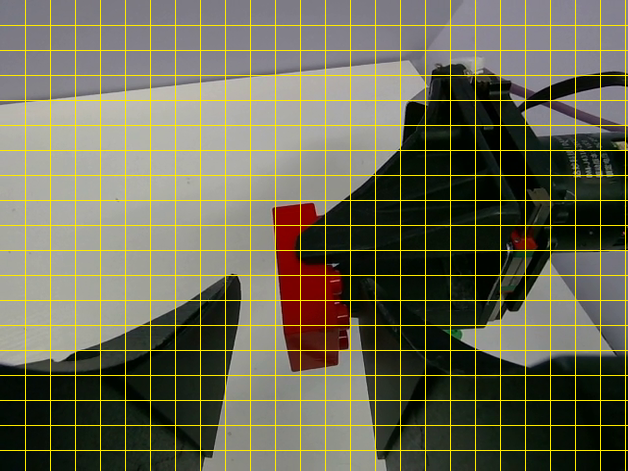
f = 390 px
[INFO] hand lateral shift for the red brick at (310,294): 0.5 cm right
